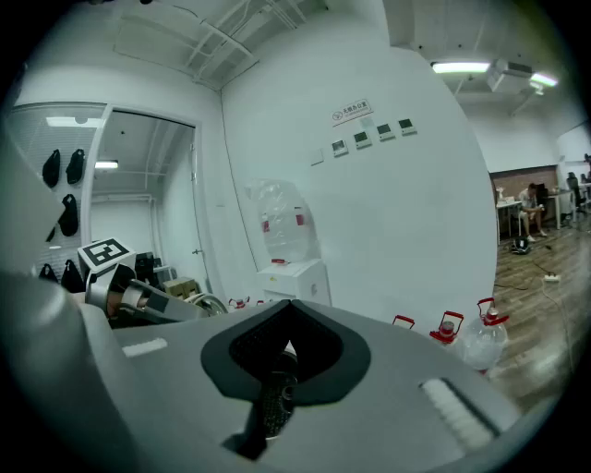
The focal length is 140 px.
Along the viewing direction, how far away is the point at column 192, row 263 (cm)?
122.9
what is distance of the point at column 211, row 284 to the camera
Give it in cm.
105.7
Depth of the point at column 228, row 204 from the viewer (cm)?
120.2
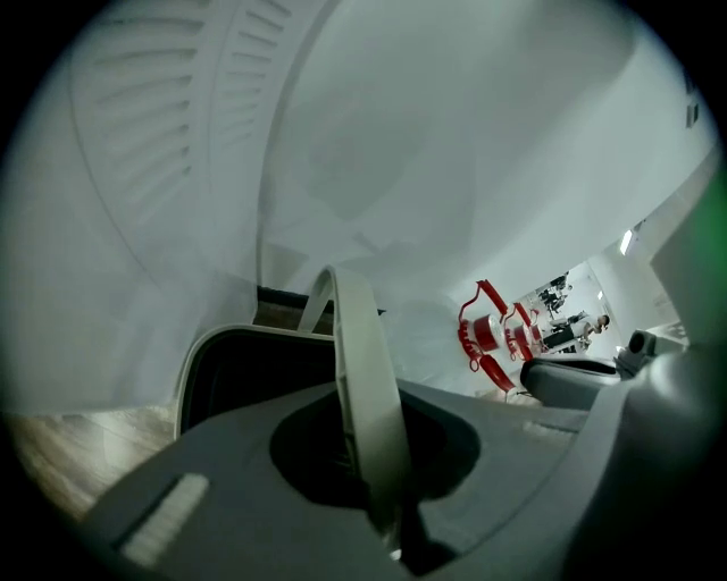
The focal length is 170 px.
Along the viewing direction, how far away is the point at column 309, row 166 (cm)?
20.2
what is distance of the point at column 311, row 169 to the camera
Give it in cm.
20.7
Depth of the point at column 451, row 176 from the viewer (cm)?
21.8
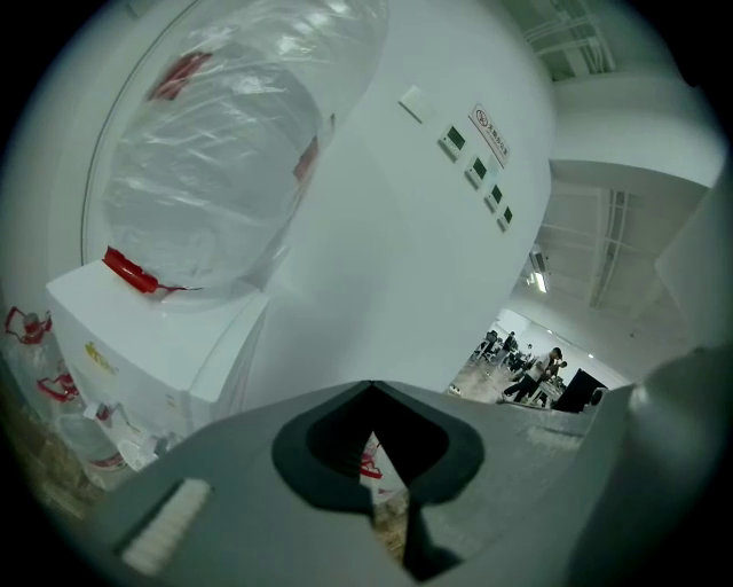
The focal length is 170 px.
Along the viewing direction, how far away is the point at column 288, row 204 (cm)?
20.5
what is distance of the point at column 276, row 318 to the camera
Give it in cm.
38.2
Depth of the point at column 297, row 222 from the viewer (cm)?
32.8
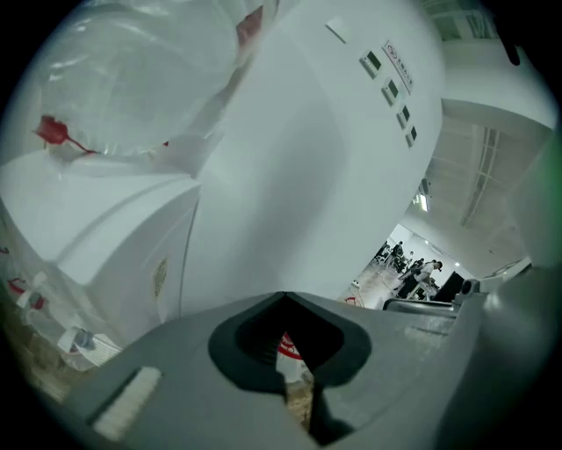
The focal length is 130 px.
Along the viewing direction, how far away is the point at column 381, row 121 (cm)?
32.8
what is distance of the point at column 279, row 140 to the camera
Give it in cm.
28.0
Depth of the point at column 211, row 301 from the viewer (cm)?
46.2
